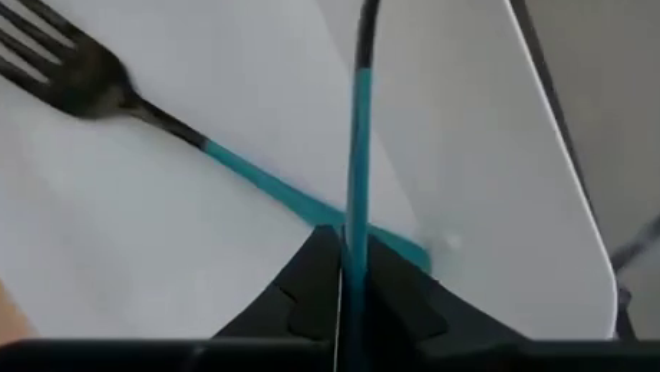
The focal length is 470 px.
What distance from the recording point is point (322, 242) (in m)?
0.096

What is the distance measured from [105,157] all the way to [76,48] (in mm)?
36

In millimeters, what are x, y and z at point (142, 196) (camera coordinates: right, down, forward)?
(-65, 3, 157)

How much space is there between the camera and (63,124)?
145mm

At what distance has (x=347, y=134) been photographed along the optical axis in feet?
0.624

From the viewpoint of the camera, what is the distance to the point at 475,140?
0.506ft

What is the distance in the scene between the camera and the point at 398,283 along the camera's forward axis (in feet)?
0.254

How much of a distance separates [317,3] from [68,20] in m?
0.090

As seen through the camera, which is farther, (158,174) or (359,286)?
(158,174)

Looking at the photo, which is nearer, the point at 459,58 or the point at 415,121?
the point at 459,58

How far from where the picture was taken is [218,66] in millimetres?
167

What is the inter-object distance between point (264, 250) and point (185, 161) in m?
0.045

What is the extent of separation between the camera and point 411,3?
146 mm

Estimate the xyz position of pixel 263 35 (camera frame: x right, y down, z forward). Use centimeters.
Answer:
(-2.6, -5.8, 17.3)

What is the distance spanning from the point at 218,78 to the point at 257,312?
12.1cm

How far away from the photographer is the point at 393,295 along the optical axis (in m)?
0.075

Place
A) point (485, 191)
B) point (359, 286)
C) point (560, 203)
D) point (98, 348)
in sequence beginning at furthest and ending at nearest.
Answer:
point (485, 191) > point (560, 203) > point (359, 286) > point (98, 348)

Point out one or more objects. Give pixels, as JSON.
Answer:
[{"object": "blue-handled utensil", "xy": [356, 129]}]
